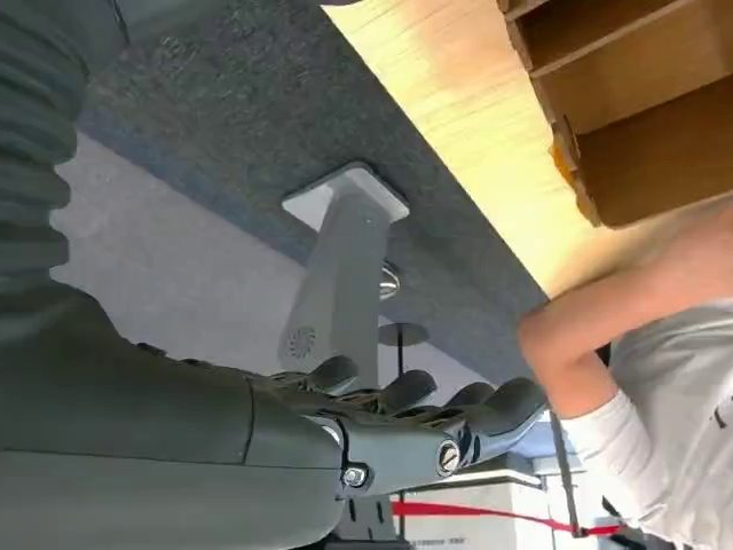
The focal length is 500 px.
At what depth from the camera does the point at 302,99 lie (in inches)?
51.47

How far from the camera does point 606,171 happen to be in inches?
9.63

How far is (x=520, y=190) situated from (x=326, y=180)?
1.16 meters

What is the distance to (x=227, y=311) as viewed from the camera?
94.80 inches

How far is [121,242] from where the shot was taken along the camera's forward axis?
6.264 ft

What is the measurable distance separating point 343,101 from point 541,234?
959mm

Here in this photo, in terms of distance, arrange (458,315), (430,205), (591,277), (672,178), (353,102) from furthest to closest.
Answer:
(458,315)
(430,205)
(353,102)
(591,277)
(672,178)

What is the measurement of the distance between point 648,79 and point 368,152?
1276mm

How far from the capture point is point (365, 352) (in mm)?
1361

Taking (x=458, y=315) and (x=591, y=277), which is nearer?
(x=591, y=277)

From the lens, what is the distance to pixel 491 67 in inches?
12.64

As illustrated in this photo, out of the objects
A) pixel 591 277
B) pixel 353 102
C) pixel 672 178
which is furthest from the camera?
pixel 353 102

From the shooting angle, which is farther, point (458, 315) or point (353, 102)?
point (458, 315)

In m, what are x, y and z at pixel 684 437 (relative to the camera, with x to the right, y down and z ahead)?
(0.468, 0.239, 0.694)

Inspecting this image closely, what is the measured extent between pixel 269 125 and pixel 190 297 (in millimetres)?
1159

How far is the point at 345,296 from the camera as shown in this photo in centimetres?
136.6

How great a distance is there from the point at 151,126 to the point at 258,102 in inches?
12.57

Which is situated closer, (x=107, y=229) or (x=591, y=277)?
(x=591, y=277)

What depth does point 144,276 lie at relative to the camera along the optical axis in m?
2.12

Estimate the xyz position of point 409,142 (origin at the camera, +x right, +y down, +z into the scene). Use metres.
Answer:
(0.126, -0.384, 1.435)

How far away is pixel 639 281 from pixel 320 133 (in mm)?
1092

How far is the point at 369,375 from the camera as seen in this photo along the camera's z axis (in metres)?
1.35

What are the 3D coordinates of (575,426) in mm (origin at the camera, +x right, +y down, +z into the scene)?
(294, 214, 675)
